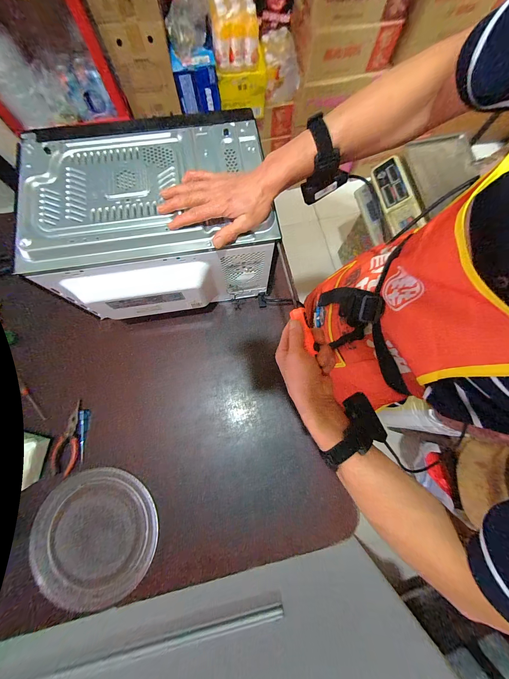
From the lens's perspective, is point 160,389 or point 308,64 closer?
point 160,389

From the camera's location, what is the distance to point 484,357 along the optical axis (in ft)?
0.69

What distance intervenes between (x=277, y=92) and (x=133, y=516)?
5.409 feet

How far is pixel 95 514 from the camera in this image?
0.53 meters

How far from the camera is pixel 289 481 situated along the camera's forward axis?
550 mm

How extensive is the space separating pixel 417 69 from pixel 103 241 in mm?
467

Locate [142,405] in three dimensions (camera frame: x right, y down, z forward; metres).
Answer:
(-0.262, 0.156, 0.576)

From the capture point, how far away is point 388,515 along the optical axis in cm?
27.8

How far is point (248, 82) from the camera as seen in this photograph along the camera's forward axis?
40.10 inches

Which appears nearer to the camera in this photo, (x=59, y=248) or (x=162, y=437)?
(x=59, y=248)

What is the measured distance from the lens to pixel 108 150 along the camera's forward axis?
42.8 cm

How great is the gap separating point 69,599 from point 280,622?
2.561ft

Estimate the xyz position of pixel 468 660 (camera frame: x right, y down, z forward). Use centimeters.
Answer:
(59.7, 89.6, 68.4)

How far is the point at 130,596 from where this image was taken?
506 mm

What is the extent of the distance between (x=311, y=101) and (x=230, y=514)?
1.59 meters

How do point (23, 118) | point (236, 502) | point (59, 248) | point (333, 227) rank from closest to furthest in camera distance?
1. point (59, 248)
2. point (236, 502)
3. point (23, 118)
4. point (333, 227)

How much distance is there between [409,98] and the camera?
0.948ft

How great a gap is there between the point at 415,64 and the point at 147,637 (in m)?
1.70

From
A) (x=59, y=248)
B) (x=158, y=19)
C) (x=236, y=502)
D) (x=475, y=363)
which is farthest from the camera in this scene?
(x=158, y=19)

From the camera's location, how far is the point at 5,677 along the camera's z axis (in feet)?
3.10

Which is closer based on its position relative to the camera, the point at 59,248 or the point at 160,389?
the point at 59,248

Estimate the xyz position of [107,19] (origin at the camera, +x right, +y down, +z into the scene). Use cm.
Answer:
(-48.0, -104.5, 79.9)

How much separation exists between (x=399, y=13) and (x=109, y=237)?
1432mm
